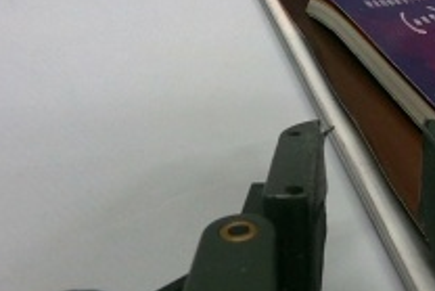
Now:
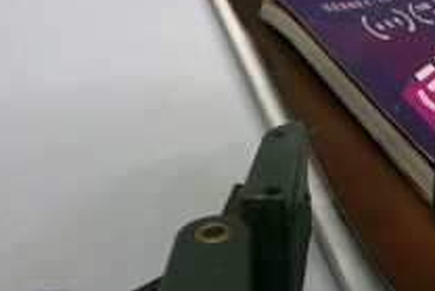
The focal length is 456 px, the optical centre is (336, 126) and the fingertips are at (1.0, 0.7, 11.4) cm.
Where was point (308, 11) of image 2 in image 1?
[352, 6]
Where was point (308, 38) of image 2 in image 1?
[354, 31]
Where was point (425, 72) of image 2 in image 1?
out of view
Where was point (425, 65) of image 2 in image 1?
out of view
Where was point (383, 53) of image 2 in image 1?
[421, 46]
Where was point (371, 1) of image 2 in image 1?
out of view
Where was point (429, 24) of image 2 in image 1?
out of view
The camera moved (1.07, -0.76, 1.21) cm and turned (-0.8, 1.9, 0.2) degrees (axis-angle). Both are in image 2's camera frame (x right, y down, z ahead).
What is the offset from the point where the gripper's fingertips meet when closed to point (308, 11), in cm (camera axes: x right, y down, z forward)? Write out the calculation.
In image 1: (352, 6)
Lens distortion: small
Without the rotation = (352, 6) rotated by (0.8, -1.9, -0.2) degrees = (336, -1)
Shift in x = 336 - 308 = 28 px
Pixels from centre = 336 - 336 = 0 px
Depth = (focal length * move right - pixels from centre * move ahead) / shift = (456 * 1.07 - 0 * 1.21) / 28 = (487.92 - 0) / 28 = 487.92 / 28 = 17.4 cm
Right of the camera = (x - centre x) * depth / focal length = (308 - 336) * 17.4 / 456 = -1.1 cm
Down from the camera = (y - centre y) * depth / focal length = (11 - 126) * 17.4 / 456 = -4.4 cm
From the fingertips = (right, down, depth) - fingertips = (-1.1, -4.4, 17.4) - (1.0, 0.7, 11.4) = (-2.1, -5.1, 6.0) cm
Is that point where the fingertips would close? no
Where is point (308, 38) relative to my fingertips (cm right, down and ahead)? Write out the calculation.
In image 1: (354, 31)
Lens distortion: small
Without the rotation = (354, 31) rotated by (0.8, -1.9, -0.2) degrees = (339, 24)
Shift in x = 339 - 308 = 31 px
Pixels from centre = 339 - 336 = 3 px
Depth = (focal length * move right - pixels from centre * move ahead) / shift = (456 * 1.07 - 3 * 1.21) / 31 = (487.92 - 3.63) / 31 = 484.29 / 31 = 15.6 cm
Right of the camera = (x - centre x) * depth / focal length = (308 - 336) * 15.6 / 456 = -1.0 cm
Down from the camera = (y - centre y) * depth / focal length = (38 - 126) * 15.6 / 456 = -3.0 cm
From the fingertips = (right, down, depth) - fingertips = (-1.0, -3.0, 15.6) - (1.0, 0.7, 11.4) = (-2.0, -3.7, 4.2) cm
Is that point where the fingertips would close? no
